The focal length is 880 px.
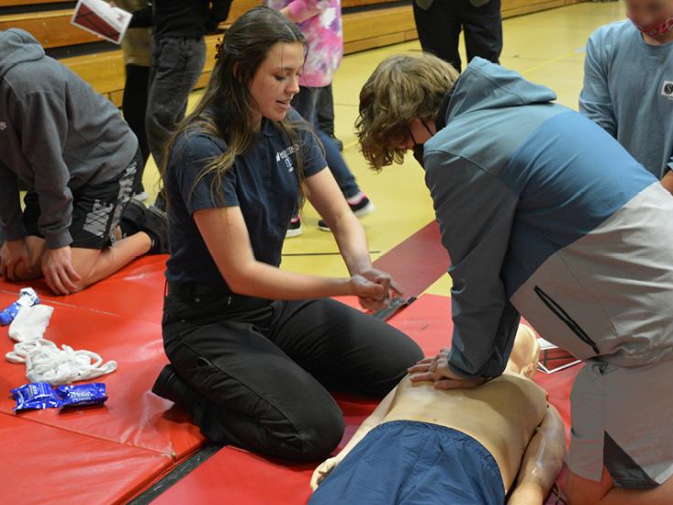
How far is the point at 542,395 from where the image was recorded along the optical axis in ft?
7.50

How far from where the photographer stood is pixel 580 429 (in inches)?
76.3

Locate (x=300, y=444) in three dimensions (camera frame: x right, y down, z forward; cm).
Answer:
(-9, 51, 232)

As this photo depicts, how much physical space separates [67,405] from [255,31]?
1228mm

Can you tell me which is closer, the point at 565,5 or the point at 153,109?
the point at 153,109

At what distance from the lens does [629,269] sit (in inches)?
69.6

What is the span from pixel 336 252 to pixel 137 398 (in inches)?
56.6

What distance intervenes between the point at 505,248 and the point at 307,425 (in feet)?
2.62

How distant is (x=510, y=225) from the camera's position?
72.2 inches

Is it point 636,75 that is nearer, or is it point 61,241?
point 636,75

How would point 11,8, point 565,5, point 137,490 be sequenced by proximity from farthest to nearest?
point 565,5, point 11,8, point 137,490

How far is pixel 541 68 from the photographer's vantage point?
8513 mm

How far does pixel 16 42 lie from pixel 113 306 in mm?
1036

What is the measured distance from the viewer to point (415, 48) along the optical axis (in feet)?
33.4

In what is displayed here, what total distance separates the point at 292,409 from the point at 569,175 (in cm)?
101

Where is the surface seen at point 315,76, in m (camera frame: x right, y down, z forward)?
(-0.10, -0.82, 4.10)

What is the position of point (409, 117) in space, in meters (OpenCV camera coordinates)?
(0.16, -0.30, 1.94)

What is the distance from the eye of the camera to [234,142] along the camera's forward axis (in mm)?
2407

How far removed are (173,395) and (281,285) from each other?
0.52 m

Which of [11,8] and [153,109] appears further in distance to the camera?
[11,8]

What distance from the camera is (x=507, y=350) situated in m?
2.15

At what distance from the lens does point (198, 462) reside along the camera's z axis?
2405mm

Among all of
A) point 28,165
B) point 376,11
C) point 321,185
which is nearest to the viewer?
point 321,185
